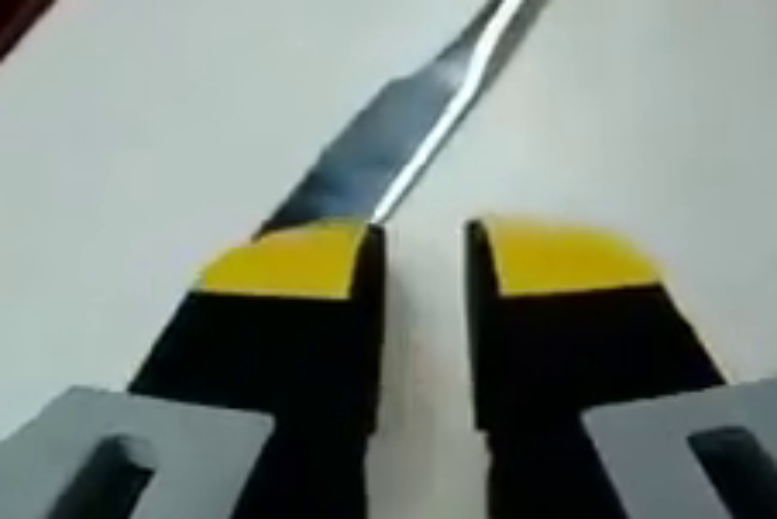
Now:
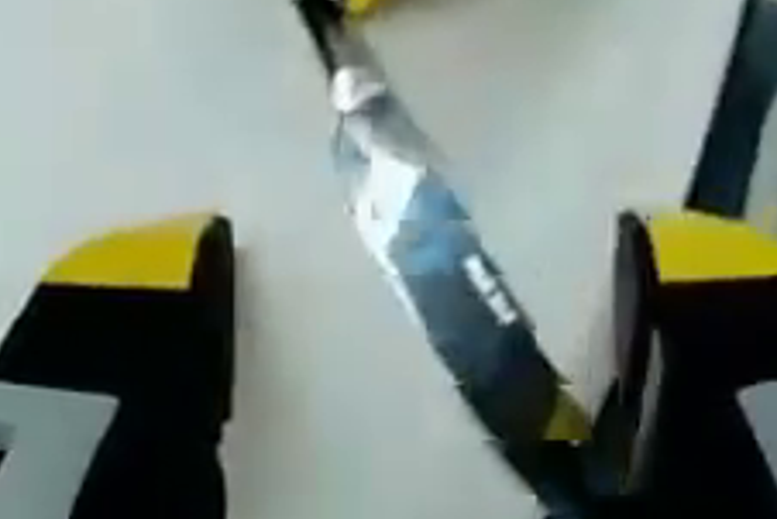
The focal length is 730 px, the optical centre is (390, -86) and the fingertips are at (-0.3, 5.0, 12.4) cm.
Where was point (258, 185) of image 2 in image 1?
[427, 180]
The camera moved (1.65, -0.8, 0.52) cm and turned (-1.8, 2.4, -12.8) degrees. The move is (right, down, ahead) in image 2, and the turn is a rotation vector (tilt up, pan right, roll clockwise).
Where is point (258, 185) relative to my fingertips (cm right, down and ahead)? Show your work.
Match in image 1: (427, 180)
Lens distortion: too large to triangulate
Depth ~ 14.1 cm
Right of the camera ~ -2.7 cm
Down from the camera ~ 5.6 cm
From the fingertips = (right, down, depth) - fingertips = (-2.7, 5.6, 14.1) - (-0.3, 5.0, 12.4) = (-2.4, 0.6, 1.7) cm
Between the fingers? no
